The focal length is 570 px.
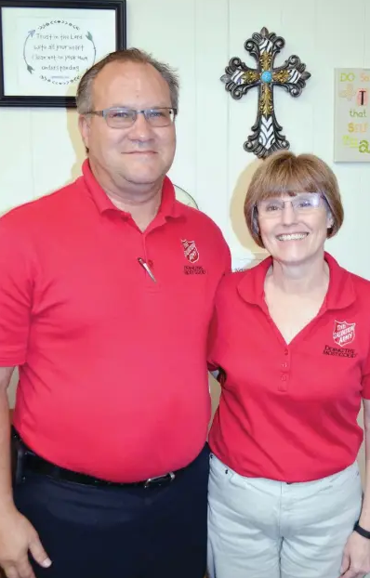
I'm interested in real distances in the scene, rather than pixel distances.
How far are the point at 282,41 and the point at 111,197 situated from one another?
0.92m

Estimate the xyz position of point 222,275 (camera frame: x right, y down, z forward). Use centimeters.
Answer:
(9, -3, 137)

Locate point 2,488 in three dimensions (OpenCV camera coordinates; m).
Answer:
(-0.37, 0.40, 1.15)

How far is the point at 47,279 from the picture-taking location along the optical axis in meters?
1.13

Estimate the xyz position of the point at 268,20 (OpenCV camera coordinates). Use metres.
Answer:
(0.26, -0.84, 1.82)

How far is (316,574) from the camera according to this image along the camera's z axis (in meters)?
1.21

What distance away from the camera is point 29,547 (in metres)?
1.15

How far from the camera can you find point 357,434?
4.14 feet

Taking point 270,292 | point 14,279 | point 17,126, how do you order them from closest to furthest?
1. point 14,279
2. point 270,292
3. point 17,126

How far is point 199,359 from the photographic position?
1.25m

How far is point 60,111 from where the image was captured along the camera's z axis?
178 cm

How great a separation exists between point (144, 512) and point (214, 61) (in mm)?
1349

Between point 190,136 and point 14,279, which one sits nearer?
point 14,279

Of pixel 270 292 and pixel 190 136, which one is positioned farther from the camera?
pixel 190 136

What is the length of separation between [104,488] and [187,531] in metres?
0.23

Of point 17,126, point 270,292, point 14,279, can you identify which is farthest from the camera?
point 17,126

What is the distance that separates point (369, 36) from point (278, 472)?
1439 mm

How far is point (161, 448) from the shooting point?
1182 millimetres

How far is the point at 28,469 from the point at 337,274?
31.1 inches

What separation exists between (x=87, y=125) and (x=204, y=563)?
103cm

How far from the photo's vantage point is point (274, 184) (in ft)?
4.03

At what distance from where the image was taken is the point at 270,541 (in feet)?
4.02

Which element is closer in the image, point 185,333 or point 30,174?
point 185,333
